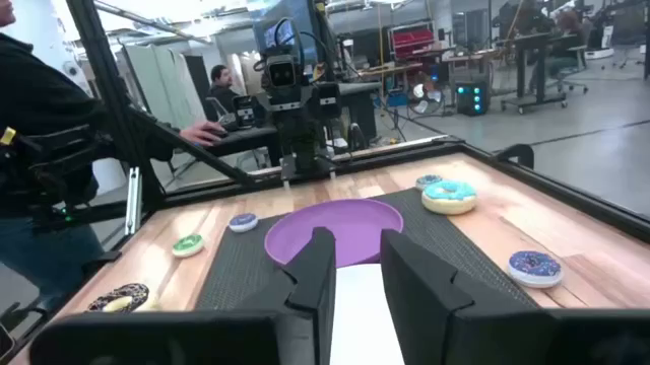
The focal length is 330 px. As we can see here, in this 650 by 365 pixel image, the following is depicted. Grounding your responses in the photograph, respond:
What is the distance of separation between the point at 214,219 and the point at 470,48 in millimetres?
3982

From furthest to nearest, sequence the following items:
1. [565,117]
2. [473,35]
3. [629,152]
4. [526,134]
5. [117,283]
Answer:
1. [473,35]
2. [565,117]
3. [526,134]
4. [629,152]
5. [117,283]

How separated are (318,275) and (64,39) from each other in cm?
417.8

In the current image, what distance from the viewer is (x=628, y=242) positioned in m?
0.369

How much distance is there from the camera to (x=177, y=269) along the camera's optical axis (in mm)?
494

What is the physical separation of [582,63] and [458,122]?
5.754 feet

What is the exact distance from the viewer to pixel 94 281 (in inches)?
19.80

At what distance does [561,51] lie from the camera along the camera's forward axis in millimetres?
3725

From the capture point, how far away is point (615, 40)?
3639mm

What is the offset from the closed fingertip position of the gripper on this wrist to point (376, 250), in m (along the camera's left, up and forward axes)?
(-0.054, -0.063, 0.320)

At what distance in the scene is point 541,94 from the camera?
372.5 centimetres

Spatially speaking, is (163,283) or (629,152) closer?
(163,283)

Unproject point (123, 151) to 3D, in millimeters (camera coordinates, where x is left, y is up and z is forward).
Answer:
(430, 77, 699)

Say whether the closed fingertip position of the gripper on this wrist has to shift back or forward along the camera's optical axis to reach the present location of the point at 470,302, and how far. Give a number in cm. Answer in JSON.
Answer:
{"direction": "back", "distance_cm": 4.9}

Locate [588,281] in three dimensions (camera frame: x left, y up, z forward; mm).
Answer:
(-260, -93, 326)

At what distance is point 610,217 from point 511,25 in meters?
4.112

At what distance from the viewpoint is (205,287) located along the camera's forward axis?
0.437m

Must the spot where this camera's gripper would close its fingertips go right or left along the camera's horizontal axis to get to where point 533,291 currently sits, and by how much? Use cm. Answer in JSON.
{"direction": "right", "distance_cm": 19.7}

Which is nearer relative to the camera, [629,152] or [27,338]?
[27,338]

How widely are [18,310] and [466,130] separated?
3592mm

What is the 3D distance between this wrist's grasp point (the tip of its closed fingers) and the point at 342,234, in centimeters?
38.7

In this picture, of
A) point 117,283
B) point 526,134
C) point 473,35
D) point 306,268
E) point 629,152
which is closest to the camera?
point 306,268

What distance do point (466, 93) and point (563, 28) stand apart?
127.7cm

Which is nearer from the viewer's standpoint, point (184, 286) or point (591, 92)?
point (184, 286)

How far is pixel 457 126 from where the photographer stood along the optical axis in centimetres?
356.1

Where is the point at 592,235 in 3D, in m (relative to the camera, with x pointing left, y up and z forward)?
(-0.318, -0.057, 0.391)

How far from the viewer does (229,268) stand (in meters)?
0.471
